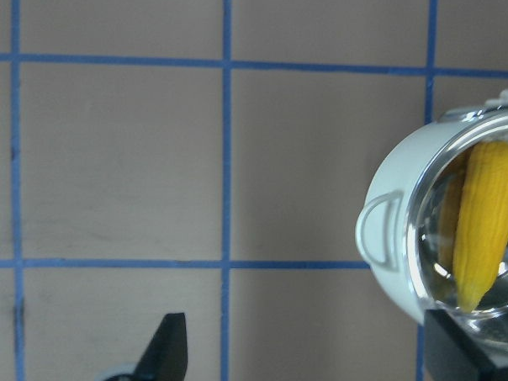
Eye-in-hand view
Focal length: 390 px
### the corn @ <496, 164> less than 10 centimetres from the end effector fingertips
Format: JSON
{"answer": false}

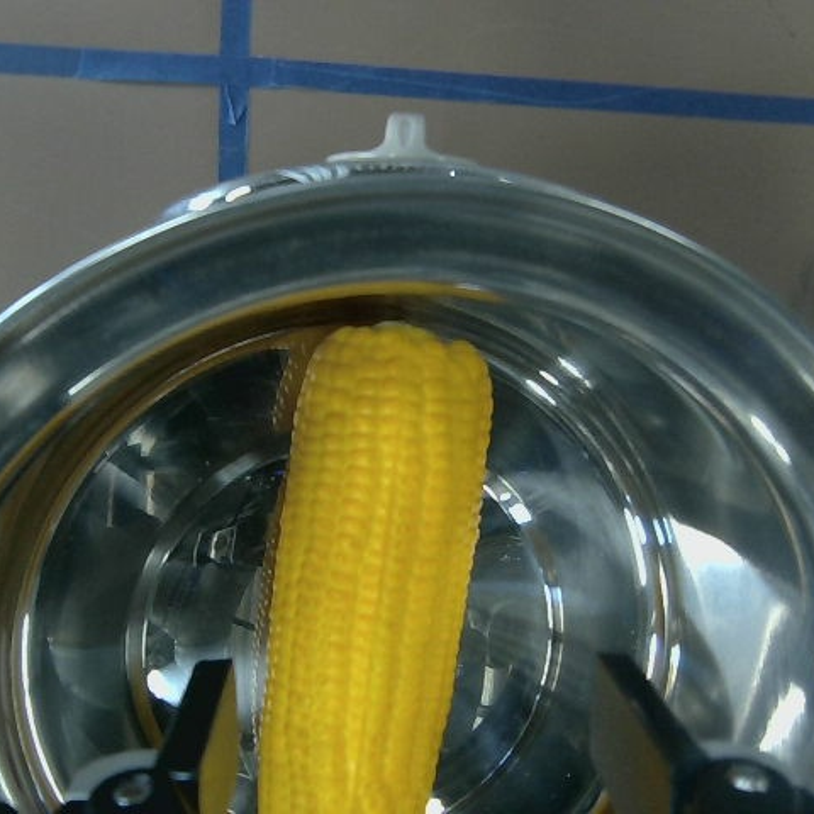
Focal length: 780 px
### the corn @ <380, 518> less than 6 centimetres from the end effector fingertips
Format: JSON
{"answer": true}

